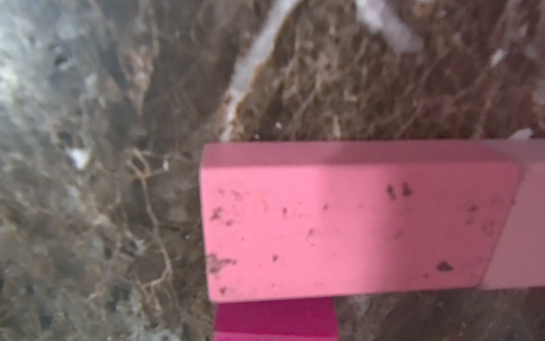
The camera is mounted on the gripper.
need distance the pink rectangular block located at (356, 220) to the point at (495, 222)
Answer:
0.030 meters
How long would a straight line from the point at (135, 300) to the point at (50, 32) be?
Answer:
0.059 meters
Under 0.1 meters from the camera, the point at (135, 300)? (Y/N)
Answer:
Y
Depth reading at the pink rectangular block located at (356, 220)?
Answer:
0.063 meters
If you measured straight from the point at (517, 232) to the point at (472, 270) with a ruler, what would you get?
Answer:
0.012 meters
